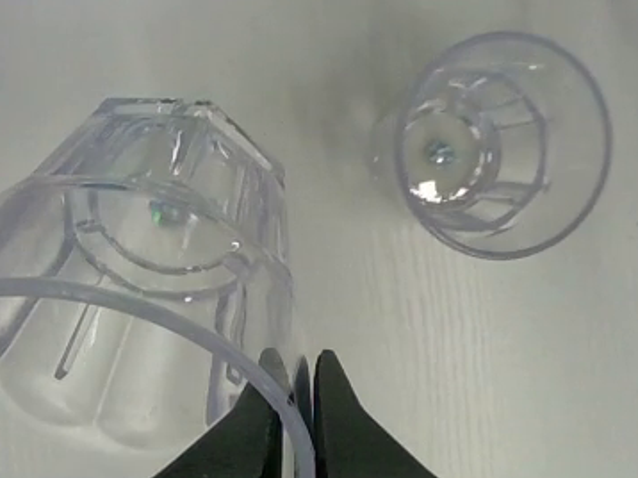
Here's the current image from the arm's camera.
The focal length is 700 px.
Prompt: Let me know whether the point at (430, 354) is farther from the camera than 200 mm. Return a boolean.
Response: true

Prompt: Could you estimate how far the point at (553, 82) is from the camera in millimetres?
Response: About 353 mm.

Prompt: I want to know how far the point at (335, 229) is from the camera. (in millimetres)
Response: It's about 345 mm away.

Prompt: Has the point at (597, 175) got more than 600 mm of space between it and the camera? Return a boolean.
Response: false

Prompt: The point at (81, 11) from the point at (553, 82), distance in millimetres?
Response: I get 229 mm.

